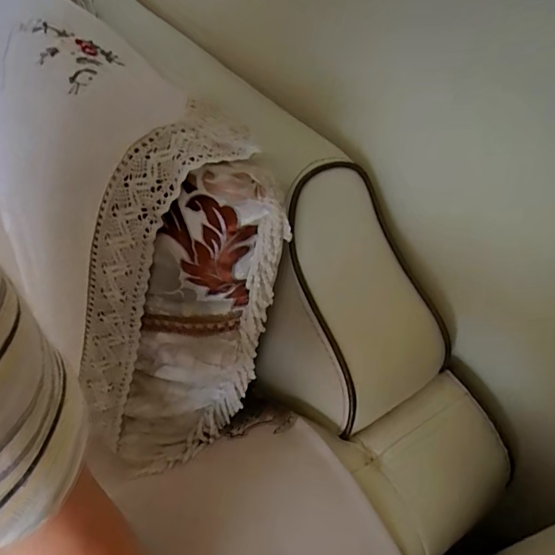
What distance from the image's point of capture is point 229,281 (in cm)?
46.4

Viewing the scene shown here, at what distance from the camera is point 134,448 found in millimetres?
618

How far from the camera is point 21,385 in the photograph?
0.23 meters

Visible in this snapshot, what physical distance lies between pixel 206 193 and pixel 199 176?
0.02 m

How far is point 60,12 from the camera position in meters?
0.71

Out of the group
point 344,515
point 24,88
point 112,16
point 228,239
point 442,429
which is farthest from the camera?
point 112,16

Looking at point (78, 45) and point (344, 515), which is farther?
point (78, 45)

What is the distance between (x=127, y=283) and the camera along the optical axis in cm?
48.6

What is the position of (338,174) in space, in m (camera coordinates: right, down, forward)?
(0.087, -0.145, 0.619)

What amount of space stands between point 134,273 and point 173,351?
11.3 centimetres

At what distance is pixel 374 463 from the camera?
0.56m

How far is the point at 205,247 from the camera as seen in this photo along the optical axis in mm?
422

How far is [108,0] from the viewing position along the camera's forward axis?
3.670 feet

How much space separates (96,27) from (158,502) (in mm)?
708

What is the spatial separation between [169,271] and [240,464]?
0.28m

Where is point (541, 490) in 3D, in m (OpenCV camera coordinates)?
(0.424, 0.343, 0.706)

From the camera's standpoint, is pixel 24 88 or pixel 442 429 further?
pixel 24 88

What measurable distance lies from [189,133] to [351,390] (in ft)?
1.15

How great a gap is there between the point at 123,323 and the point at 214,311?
11.7cm

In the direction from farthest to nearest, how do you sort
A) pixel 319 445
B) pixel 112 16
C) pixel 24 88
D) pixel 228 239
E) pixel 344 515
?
pixel 112 16, pixel 24 88, pixel 319 445, pixel 344 515, pixel 228 239

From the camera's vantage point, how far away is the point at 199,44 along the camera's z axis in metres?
0.90

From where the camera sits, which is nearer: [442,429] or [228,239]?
[228,239]

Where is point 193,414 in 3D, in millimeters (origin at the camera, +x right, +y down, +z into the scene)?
(-113, 183, 587)
